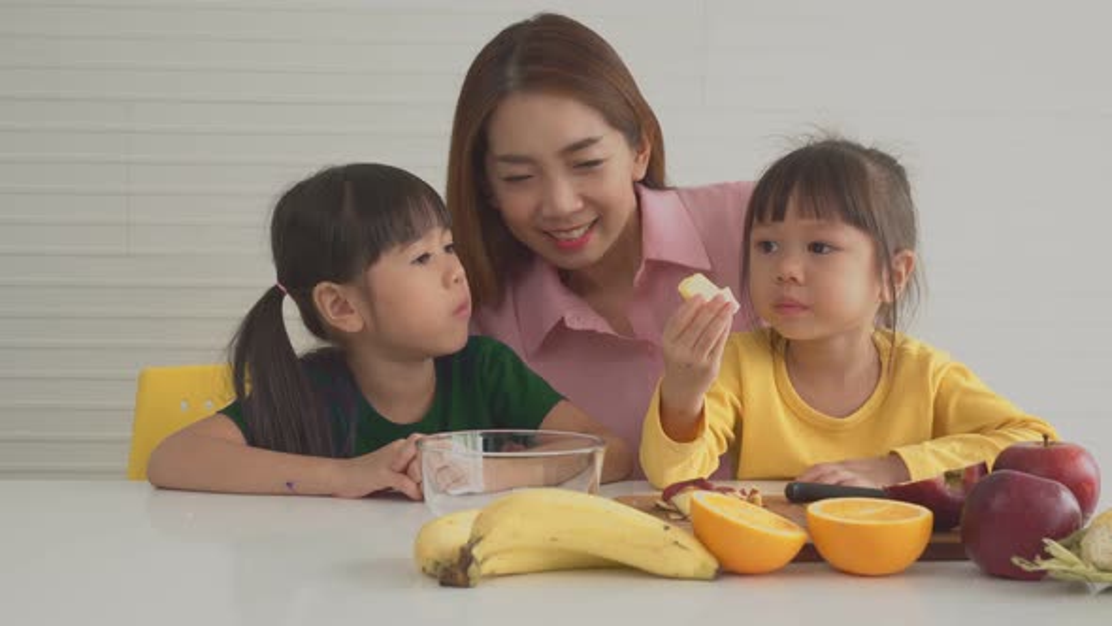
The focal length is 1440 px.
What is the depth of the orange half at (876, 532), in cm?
123.2
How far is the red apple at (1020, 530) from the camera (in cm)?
121.8
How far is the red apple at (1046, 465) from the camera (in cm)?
137.0
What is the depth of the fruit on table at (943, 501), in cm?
137.8
